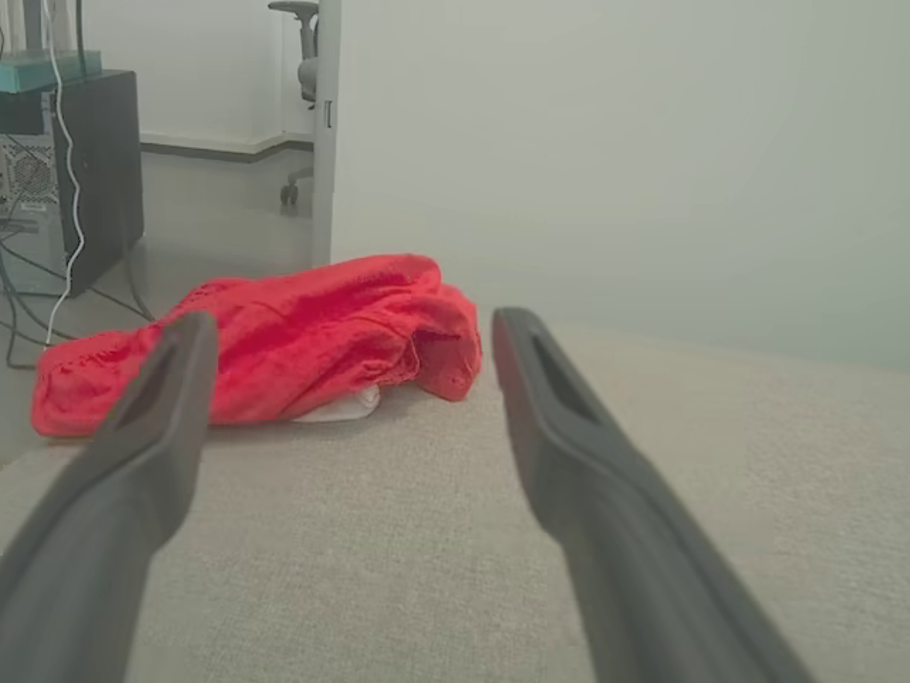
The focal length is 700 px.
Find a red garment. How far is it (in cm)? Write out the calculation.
Location: (338, 329)
Edges: (39, 372), (475, 321)
Span in the image = √((475 - 39)² + (372 - 321)²) = 439 px
Actual span ≈ 26.8 cm
Depth = focal length · actual span / span in the image = 700 · 26.8 / 439 = 42.7 cm
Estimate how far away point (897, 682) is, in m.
0.259
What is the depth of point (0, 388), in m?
1.183
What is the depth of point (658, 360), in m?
0.503
